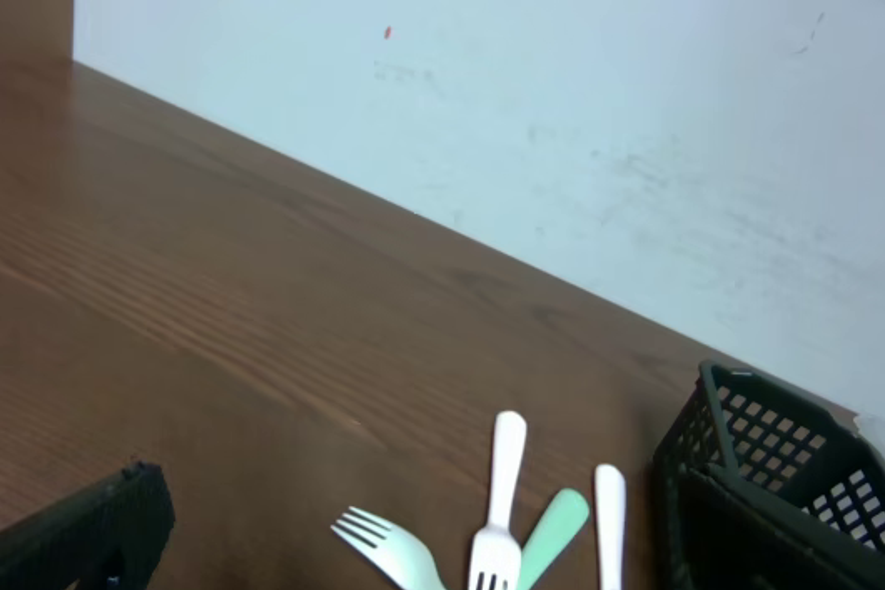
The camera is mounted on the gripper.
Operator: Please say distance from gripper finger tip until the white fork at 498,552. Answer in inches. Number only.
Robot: 9.2
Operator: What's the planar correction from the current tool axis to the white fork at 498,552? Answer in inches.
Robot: right: 1.8, then down: 7.3
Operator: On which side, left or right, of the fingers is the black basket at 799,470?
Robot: right
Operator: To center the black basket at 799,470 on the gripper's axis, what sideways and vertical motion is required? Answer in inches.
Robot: right: 10.0, then down: 7.3
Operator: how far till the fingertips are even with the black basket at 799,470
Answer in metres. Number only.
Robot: 0.201
